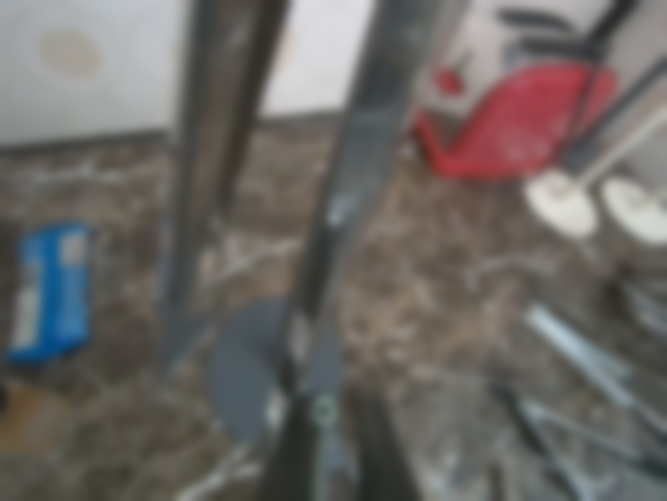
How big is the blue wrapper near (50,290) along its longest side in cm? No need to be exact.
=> That's around 13 centimeters.
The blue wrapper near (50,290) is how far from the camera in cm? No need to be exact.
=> The depth is 33 centimeters.
